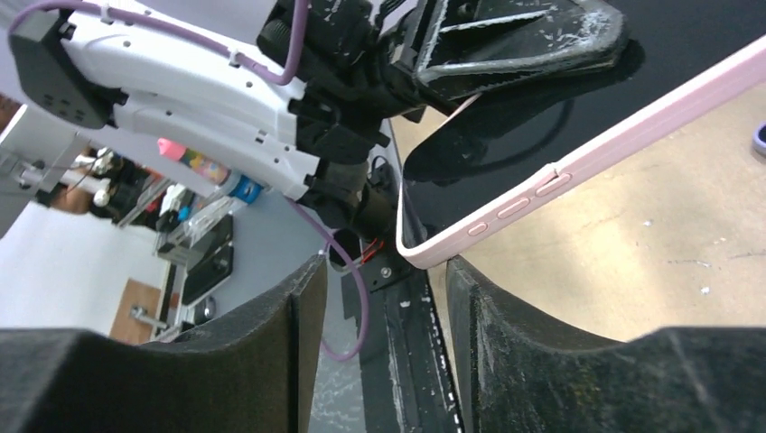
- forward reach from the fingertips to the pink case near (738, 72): 0.7 centimetres
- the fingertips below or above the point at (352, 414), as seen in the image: Above
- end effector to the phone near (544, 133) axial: 3.0 centimetres
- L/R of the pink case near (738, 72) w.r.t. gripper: Right
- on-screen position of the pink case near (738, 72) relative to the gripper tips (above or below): Above
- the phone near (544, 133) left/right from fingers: 5.6 centimetres to the right
